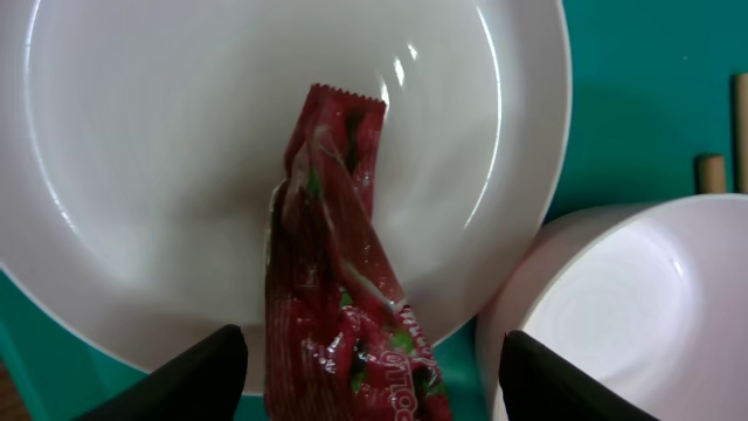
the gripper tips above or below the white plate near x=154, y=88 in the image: below
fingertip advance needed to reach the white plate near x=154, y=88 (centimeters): 6.1
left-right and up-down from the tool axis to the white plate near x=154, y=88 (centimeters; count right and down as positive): -7.3, -5.4
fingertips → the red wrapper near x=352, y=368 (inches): 0.3
